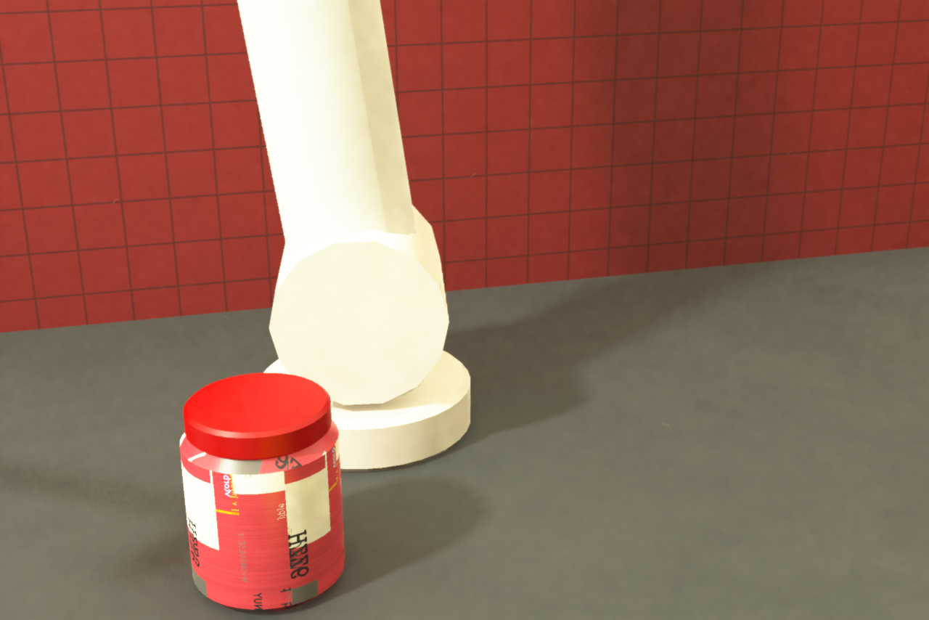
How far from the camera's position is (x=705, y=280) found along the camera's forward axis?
3.566ft

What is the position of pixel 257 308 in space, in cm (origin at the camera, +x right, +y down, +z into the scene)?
(-17.0, -0.1, 103.1)

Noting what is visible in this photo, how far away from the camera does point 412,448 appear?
2.538 ft

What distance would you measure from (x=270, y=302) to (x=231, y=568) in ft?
1.417

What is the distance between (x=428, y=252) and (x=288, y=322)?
9.9cm

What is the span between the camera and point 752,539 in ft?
2.293

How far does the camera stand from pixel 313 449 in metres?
0.618

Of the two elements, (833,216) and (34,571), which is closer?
(34,571)

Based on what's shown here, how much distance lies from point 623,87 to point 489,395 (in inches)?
12.38

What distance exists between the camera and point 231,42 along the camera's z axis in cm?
95.1

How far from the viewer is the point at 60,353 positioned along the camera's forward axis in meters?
0.947

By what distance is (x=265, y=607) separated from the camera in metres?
0.630

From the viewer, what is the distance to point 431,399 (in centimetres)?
78.8

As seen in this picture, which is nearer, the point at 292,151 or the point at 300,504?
the point at 300,504

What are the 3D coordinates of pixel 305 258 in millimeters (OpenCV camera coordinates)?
(-92, -30, 730)

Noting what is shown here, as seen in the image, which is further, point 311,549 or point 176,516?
point 176,516

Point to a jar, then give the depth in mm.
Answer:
[263,491], 606 mm

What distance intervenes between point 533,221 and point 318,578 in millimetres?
491
